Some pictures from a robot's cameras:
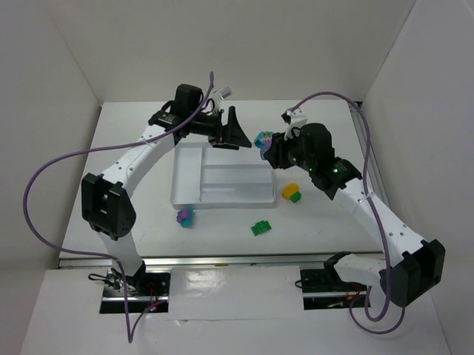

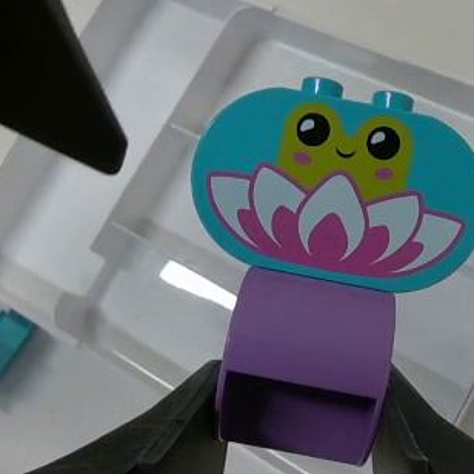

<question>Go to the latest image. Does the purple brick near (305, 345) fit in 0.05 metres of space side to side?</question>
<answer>Yes</answer>
